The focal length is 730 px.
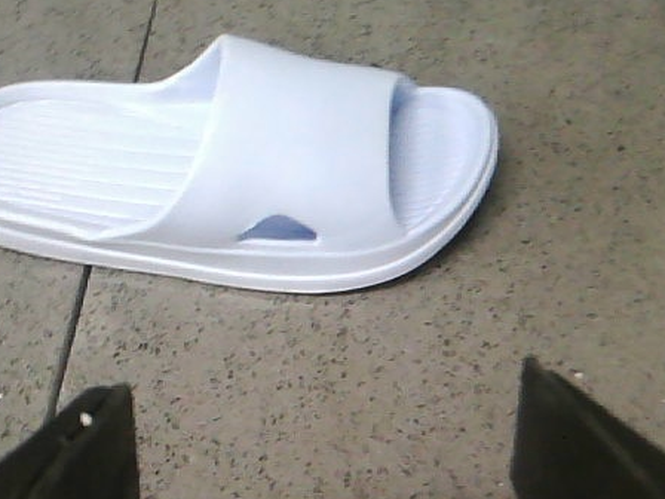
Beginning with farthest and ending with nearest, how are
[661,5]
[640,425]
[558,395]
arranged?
1. [661,5]
2. [640,425]
3. [558,395]

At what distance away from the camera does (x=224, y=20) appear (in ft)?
1.315

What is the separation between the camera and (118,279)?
0.309 meters

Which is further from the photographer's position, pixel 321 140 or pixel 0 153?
pixel 0 153

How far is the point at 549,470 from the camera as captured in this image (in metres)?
0.102

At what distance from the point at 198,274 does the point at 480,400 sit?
4.81 inches

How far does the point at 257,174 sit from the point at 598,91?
19.1 centimetres

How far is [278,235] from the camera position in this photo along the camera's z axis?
289 mm

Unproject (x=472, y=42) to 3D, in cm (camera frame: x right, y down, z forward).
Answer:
(7.4, -11.0, 39.0)

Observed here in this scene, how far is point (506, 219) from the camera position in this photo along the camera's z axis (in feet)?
1.070

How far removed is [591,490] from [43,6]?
1.336ft

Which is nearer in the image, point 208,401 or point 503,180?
point 208,401

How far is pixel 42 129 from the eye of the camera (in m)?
0.321

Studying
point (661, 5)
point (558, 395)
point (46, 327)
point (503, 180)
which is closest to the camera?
point (558, 395)

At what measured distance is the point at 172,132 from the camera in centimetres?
32.4

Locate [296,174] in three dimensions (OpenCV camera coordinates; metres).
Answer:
(-0.014, -0.029, 0.283)

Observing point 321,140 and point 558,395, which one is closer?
point 558,395

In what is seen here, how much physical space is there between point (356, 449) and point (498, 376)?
62 millimetres

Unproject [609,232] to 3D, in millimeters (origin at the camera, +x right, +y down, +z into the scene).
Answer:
(120, -7, 322)

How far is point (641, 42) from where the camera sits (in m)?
0.388

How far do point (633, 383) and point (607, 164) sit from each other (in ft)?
0.356

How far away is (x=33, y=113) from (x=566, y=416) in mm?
293

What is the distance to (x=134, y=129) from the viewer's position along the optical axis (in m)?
0.325
